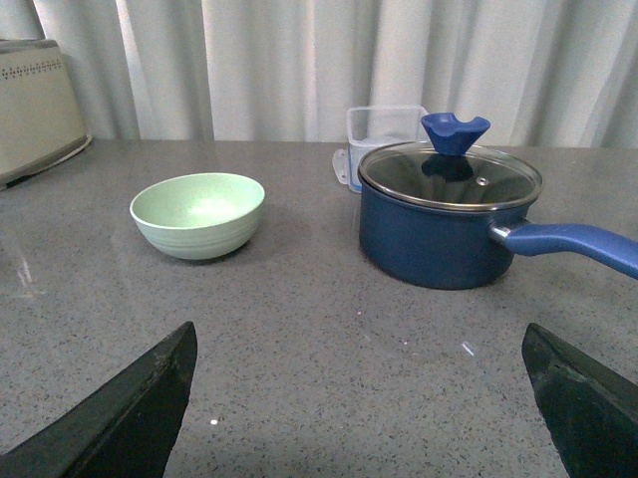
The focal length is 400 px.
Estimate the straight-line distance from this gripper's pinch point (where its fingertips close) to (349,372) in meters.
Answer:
0.196

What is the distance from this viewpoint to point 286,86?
2.416ft

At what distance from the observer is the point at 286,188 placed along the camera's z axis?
57.3cm

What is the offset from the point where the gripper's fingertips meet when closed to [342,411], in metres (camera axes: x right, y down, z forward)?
(0.007, 0.086, 0.156)

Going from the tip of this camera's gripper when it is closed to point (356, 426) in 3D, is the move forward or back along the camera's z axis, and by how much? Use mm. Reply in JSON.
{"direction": "forward", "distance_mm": 146}

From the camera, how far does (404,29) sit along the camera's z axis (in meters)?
0.651

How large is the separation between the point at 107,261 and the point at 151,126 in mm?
456

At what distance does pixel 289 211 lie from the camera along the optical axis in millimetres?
507

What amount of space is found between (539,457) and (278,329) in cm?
19.4

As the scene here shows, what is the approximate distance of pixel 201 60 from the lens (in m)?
0.724

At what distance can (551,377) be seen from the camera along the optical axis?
0.290ft

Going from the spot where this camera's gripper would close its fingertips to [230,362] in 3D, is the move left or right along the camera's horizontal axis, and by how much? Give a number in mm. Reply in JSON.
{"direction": "left", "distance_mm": 73}

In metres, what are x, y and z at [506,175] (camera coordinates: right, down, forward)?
(0.171, -0.062, 0.360)

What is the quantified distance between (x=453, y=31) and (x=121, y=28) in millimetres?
570

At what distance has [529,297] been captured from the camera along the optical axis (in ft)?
1.174

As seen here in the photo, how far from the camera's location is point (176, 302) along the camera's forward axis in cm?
35.2

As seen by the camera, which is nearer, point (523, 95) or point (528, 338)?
point (528, 338)

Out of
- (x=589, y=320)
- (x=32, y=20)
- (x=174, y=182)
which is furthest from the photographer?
(x=32, y=20)

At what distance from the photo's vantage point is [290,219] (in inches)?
19.29

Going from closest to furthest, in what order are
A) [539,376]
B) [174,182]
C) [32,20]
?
[539,376] → [174,182] → [32,20]

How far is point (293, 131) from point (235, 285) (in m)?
0.483

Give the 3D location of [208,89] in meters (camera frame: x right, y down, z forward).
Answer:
(-0.207, -0.290, 0.740)

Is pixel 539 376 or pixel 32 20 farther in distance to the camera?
pixel 32 20

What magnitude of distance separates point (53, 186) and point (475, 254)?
0.594 meters

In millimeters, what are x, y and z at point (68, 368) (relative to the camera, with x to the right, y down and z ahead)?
(-183, 91, 286)

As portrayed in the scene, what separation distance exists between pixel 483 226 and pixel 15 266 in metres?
0.457

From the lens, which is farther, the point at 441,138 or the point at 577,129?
the point at 577,129
